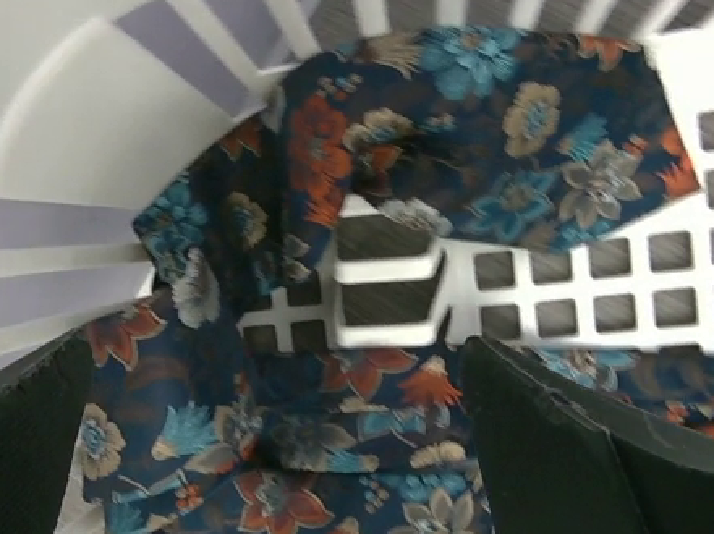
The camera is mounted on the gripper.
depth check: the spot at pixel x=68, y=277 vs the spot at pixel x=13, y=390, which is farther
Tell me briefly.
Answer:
My answer is the spot at pixel x=68, y=277.
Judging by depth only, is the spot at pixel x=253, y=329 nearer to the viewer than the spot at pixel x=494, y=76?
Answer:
No
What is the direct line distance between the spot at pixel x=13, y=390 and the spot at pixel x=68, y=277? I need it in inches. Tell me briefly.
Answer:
Close to 4.1 in.
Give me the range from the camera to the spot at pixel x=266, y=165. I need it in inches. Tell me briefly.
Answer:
About 10.0 in.
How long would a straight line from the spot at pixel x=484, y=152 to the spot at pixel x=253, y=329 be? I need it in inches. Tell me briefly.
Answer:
5.2 in or so.
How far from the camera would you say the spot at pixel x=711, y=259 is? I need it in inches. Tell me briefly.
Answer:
I'd say 10.2 in.
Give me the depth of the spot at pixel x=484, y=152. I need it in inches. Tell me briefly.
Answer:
The depth is 8.3 in.
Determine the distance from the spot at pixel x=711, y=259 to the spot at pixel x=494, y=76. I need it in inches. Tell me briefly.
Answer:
Looks like 4.9 in.
